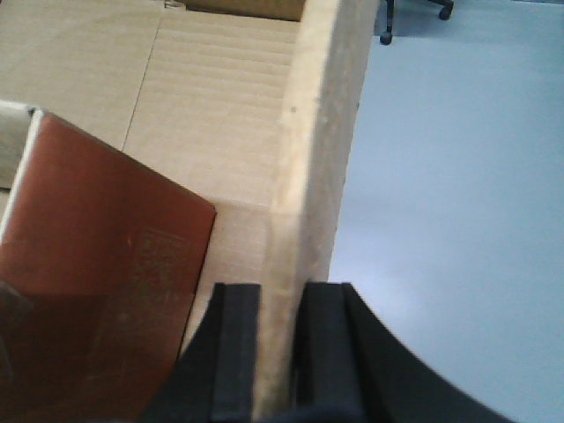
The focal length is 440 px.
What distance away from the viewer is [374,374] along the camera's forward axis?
0.244 ft

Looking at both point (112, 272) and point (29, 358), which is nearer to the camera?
point (29, 358)

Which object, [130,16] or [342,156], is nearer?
[342,156]

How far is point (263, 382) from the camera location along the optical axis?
0.085 meters

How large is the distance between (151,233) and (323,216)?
0.132m

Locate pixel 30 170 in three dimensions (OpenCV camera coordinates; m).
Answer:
(-0.091, -0.010, 0.159)

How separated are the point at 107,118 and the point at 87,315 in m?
0.162

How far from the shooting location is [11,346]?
0.165 m

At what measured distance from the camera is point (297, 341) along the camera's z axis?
0.096 meters

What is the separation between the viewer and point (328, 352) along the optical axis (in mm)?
87

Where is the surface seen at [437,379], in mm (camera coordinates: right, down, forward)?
(26, 31, 73)

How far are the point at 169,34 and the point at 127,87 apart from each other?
5.1 cm

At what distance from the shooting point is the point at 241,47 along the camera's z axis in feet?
1.024

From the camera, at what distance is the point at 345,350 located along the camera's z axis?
88 millimetres

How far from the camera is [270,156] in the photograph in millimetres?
290

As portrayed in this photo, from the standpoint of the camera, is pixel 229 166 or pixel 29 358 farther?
pixel 229 166

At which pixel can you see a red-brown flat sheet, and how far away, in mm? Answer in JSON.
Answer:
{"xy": [98, 265], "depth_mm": 188}

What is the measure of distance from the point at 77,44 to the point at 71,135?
7.98 inches
